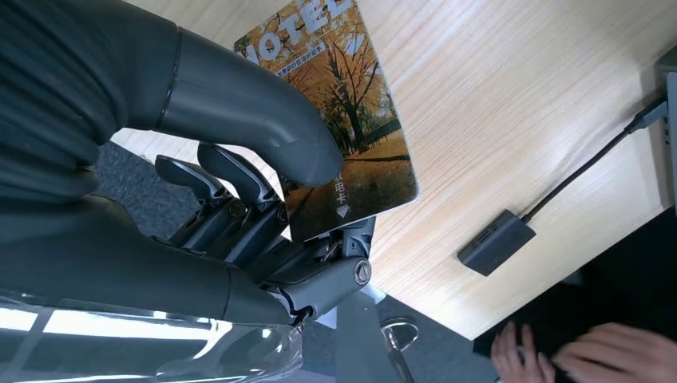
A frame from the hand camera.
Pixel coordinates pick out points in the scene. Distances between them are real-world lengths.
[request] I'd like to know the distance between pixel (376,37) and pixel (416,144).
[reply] Around 8.8 centimeters.
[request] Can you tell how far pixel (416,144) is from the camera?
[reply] Around 26.9 centimeters.
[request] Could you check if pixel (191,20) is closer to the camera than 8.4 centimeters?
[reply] No.
